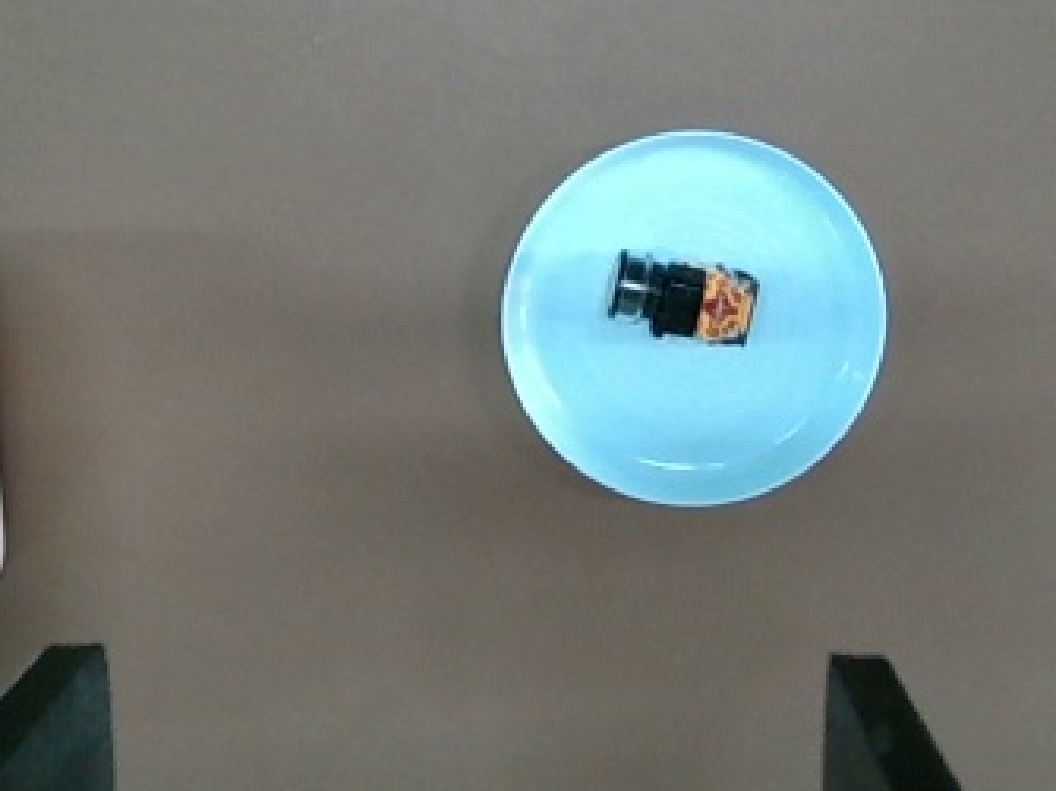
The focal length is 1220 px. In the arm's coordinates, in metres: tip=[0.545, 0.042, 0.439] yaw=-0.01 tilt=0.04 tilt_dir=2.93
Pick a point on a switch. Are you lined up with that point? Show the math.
Switch: at (679, 304)
Going straight down, the gripper lands at: (565, 266)
Offset right in the image ≈ 0.054 m
Offset up in the image ≈ -0.015 m
Image right, in the arm's axes = (cos(yaw), sin(yaw)) = (cos(-0.01), sin(-0.01)) = (1.000, -0.010)
Image up, in the arm's axes = (-sin(yaw), cos(yaw)) = (0.010, 1.000)
Move = offset right × image right + offset up × image up = 0.054 × (1.000, -0.010) + (-0.015) × (0.010, 1.000) = (0.054, -0.016) m
Target = tip + move = (0.545, 0.042) + (0.054, -0.016) = (0.599, 0.026) m
Distance to move = √(0.054² + (-0.016)²) = 0.056 m
Lined up (within 0.02 m)? 0.056 ≥ 0.02, so no
